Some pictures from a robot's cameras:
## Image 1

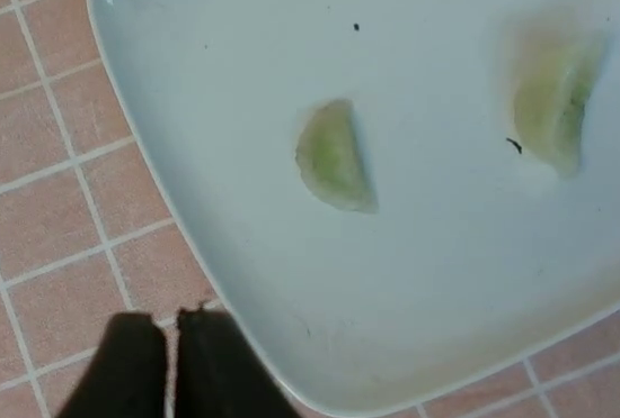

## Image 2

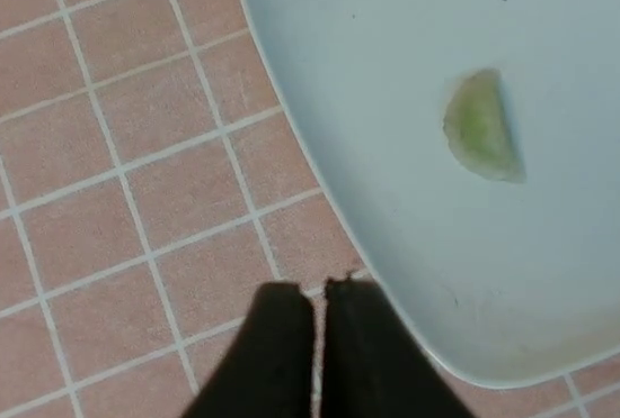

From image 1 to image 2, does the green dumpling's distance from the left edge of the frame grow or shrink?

grow

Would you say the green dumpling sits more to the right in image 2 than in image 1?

yes

